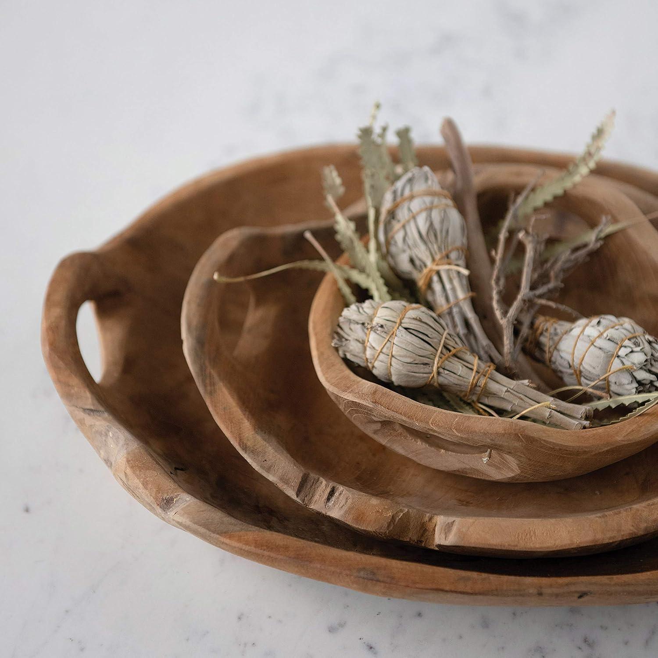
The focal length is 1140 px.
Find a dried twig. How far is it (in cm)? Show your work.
Position in the image: (472, 227)
Opposite edges: (448, 117), (496, 346)
Apparent span = √((496 − 448)² + (346 − 117)²) = 234 px
Real span ≈ 10.3 cm
Distance = focal length × real span / apparent span = 1140 × 10.3 / 234 = 50.2 cm
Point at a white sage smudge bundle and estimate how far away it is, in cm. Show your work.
Position in the image: (438, 360)
Opposite edges: (339, 319), (585, 426)
Apparent span = √((585 − 339)² + (426 − 319)²) = 268 px
Real span ≈ 10.5 cm
Distance = focal length × real span / apparent span = 1140 × 10.5 / 268 = 44.7 cm
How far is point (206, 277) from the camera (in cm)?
48.2
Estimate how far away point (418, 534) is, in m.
0.42
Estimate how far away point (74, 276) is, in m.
0.49
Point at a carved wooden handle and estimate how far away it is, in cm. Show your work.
Position in the image: (62, 326)
Opposite edges: (72, 411), (81, 252)
Apparent span = √((81 − 72)² + (411 − 252)²) = 159 px
Real span ≈ 6.7 cm
Distance = focal length × real span / apparent span = 1140 × 6.7 / 159 = 48.0 cm
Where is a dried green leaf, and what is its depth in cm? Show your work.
Position in the image: (358, 252)
Opposite edges: (327, 195), (385, 301)
Apparent span = √((385 − 327)² + (301 − 195)²) = 121 px
Real span ≈ 5.1 cm
Distance = focal length × real span / apparent span = 1140 × 5.1 / 121 = 48.0 cm
